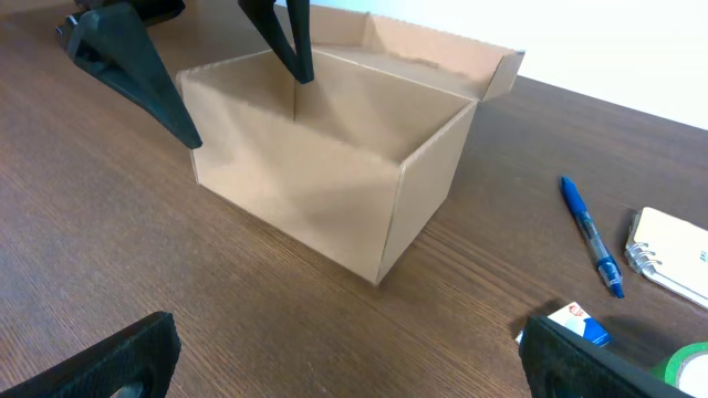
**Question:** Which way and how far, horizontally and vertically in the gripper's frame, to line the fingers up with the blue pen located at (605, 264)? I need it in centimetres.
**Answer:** The in-plane displacement from the gripper axis to the blue pen located at (605, 264) amounts to 20.4 cm right and 9.7 cm down.

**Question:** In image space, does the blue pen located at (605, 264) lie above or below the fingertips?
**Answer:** The blue pen located at (605, 264) appears above the fingertips in the shot.

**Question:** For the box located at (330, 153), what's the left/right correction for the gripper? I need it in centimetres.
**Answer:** 1.3 cm left.

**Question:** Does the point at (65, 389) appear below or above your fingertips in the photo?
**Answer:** In the photo, the point at (65, 389) is below the fingertips.

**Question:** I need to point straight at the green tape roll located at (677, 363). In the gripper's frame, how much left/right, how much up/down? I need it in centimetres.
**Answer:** It's 17.4 cm right and 8.8 cm down in the gripper's frame.

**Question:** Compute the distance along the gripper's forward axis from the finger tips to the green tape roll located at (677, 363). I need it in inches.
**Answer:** It's 2.6 in.

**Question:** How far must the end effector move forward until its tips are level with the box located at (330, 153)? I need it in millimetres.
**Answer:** About 139 mm.

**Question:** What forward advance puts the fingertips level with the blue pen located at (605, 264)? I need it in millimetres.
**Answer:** Around 168 mm forward.

